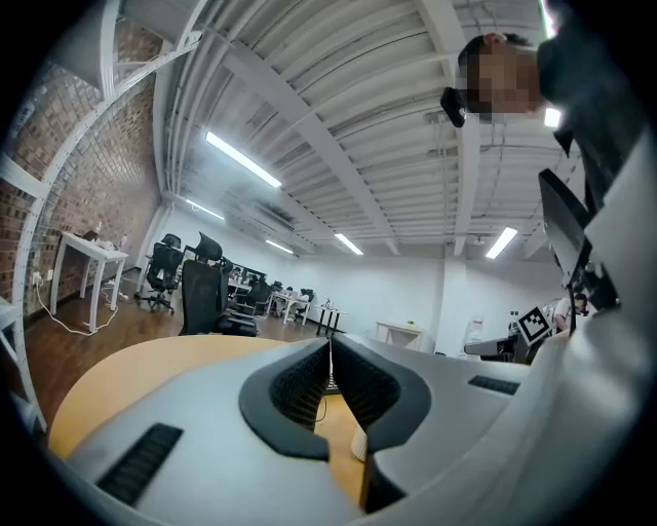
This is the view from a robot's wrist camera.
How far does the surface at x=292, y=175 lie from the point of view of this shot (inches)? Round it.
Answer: 98in.
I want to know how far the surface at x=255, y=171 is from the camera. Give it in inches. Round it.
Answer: 67in.
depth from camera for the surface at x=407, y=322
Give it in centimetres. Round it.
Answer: 338cm.
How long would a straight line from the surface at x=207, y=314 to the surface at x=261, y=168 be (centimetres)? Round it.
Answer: 173cm.
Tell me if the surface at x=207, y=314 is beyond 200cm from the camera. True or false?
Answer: False.
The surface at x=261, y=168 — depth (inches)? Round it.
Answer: 66in.
